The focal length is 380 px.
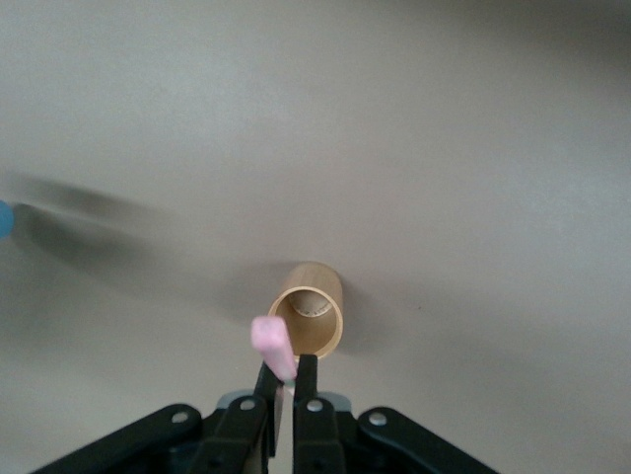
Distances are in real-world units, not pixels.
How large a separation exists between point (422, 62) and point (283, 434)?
545mm

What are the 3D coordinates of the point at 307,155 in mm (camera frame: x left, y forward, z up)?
(14, 492, 107)

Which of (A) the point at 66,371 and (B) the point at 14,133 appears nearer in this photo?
(B) the point at 14,133

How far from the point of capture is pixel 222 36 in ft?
1.55

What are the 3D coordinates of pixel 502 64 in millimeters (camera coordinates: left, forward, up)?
(-225, 461, 212)

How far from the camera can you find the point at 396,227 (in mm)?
500

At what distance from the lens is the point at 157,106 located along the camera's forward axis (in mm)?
492

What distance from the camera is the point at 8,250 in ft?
1.76

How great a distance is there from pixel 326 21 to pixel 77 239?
44.2 centimetres

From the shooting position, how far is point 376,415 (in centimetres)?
11.0

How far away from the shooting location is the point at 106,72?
489 millimetres

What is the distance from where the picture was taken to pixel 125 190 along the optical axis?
0.51 meters

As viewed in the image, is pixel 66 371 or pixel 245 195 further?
pixel 66 371

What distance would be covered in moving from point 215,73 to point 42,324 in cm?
43.5

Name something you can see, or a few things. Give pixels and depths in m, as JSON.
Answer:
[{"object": "chopstick", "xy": [273, 348], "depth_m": 0.115}, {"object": "tan cup", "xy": [311, 321], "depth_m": 0.494}]

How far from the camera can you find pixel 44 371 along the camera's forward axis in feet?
1.85

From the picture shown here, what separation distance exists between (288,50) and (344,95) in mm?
89
